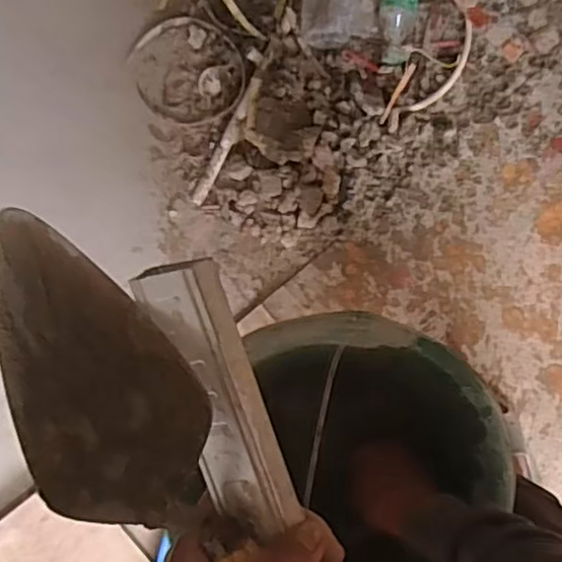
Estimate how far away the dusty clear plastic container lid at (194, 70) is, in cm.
109.2
